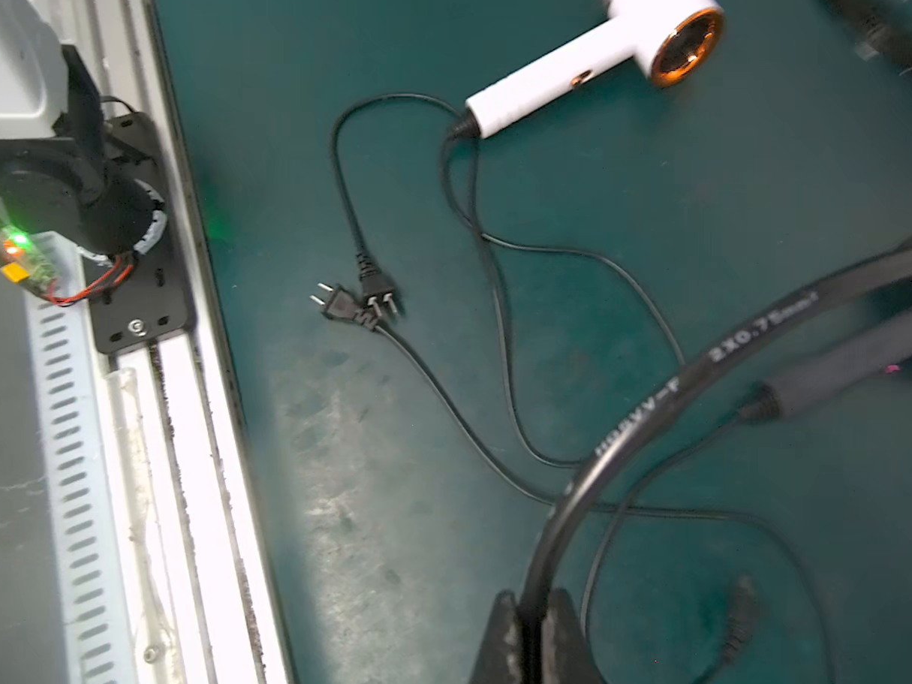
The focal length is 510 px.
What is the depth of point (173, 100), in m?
0.469
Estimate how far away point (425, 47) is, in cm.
50.0
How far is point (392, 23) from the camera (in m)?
0.506
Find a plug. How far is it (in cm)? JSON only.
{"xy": [379, 287], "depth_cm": 41.1}
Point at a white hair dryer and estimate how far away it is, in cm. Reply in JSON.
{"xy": [664, 13], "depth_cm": 43.6}
